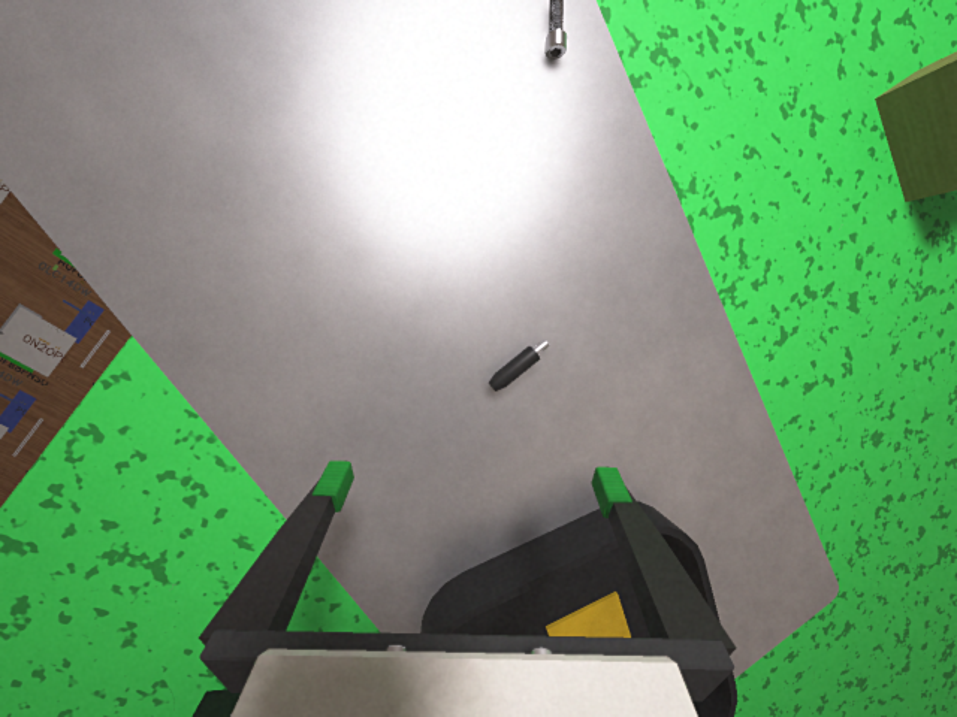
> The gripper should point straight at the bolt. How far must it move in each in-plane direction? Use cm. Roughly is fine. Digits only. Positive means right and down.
[5, -18]
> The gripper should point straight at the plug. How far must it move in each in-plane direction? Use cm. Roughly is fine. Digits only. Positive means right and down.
[3, 0]
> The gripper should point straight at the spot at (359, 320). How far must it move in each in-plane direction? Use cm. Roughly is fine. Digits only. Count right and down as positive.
[-7, -3]
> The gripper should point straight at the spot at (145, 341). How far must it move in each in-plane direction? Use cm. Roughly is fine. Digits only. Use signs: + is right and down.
[-18, -3]
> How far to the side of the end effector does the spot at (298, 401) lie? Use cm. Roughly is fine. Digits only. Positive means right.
-11
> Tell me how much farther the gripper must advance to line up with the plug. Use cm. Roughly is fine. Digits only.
8
